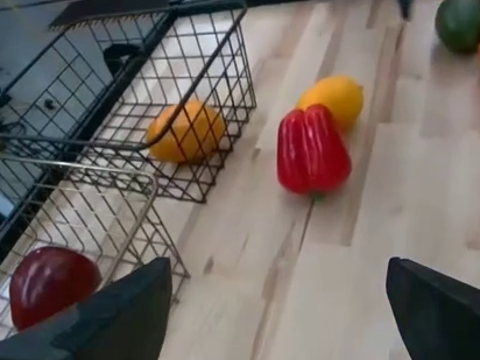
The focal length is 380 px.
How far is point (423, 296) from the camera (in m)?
0.087
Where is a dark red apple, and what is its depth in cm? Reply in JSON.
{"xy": [55, 280], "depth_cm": 33.3}
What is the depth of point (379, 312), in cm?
29.4
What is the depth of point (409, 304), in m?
0.094
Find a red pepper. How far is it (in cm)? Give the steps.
Location: (315, 164)
Opposite edges: (314, 105), (314, 193)
Apparent size = 193 - 105 = 88 px
True size ≈ 8.0 cm
Depth = focal length × true size / apparent size = 380 × 8.0 / 88 = 34.5 cm
